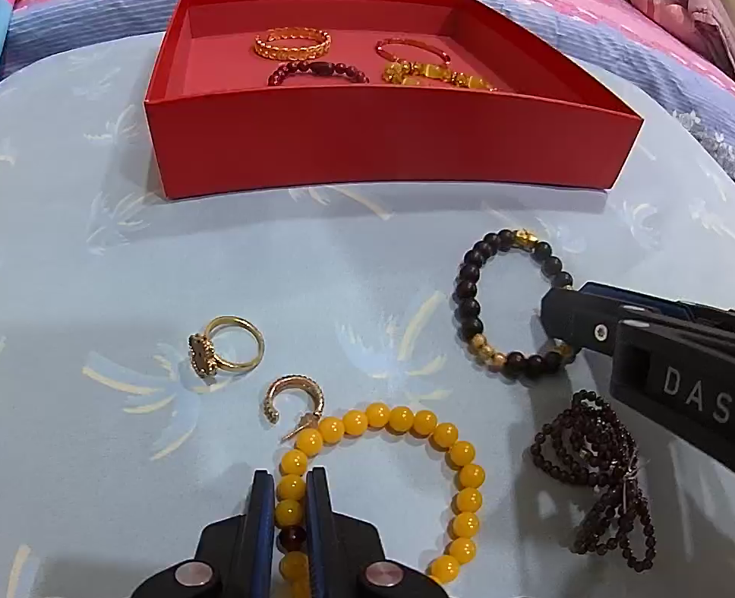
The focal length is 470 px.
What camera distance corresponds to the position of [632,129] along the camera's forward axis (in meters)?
0.209

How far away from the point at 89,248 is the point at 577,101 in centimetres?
28.1

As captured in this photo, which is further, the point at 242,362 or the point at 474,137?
the point at 474,137

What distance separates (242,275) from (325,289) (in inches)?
1.21

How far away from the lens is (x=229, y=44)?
31.8cm

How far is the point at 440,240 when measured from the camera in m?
0.192

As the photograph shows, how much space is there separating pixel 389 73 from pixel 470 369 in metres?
0.221

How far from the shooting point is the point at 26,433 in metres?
0.114

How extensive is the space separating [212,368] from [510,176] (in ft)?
0.558

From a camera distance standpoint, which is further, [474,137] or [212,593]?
[474,137]

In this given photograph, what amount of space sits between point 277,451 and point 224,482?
0.018 m

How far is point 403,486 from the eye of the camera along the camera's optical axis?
4.94 inches

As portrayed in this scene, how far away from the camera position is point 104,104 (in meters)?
0.249

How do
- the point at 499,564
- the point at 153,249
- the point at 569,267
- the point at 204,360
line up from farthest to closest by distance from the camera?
the point at 569,267
the point at 153,249
the point at 204,360
the point at 499,564

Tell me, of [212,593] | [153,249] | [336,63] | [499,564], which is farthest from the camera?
[336,63]

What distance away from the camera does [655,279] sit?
204 millimetres

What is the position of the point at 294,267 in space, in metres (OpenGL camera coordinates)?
(-0.027, 0.012, -0.172)

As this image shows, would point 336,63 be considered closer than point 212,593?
No

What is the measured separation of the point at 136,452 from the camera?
11.8 cm

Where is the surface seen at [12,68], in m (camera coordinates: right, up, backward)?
(-0.362, 0.271, -0.353)

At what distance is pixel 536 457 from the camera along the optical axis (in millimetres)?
134

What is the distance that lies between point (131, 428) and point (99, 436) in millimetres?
11

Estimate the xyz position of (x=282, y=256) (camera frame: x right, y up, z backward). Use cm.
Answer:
(-3.2, 1.6, -17.4)
